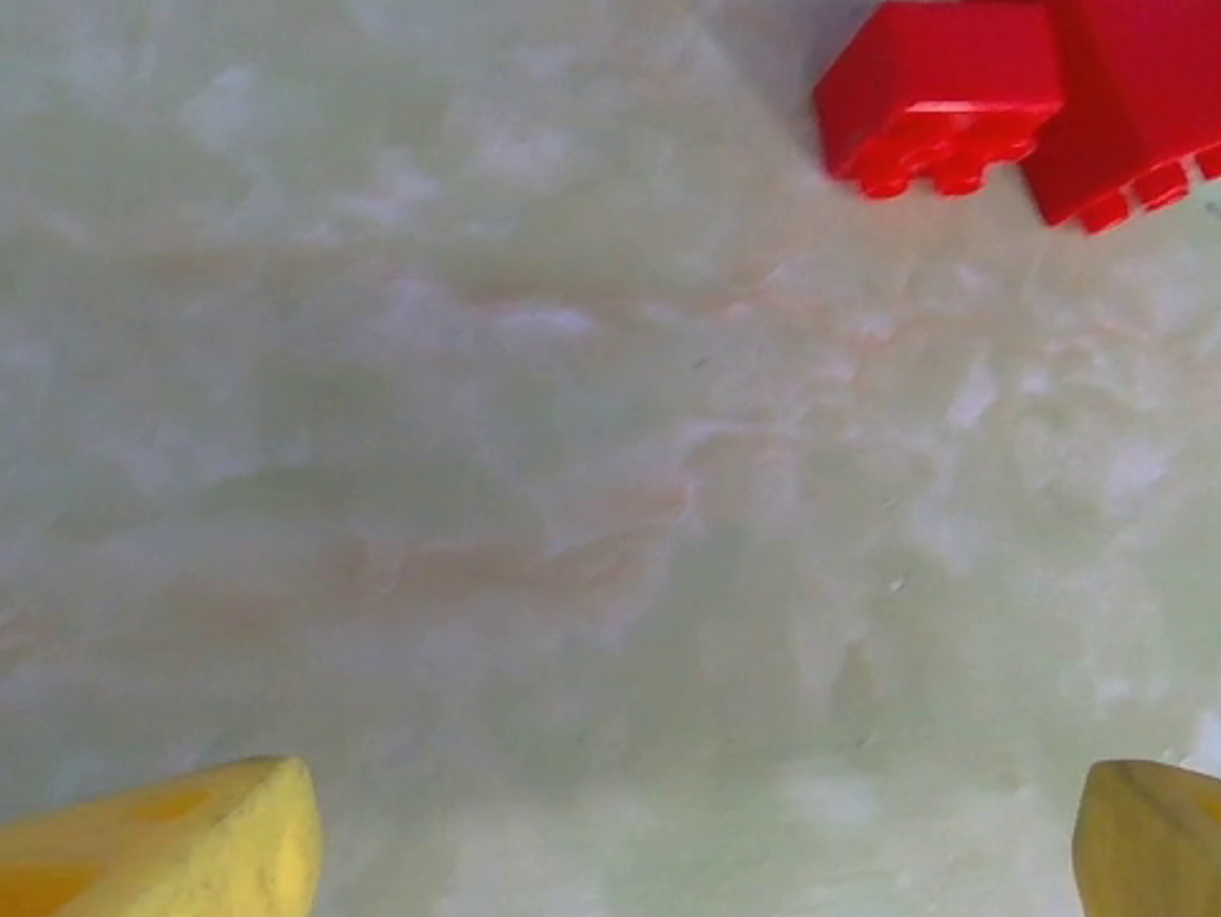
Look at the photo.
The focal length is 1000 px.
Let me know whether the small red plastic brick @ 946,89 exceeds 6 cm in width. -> no
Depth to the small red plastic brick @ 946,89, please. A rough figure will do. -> 16 cm
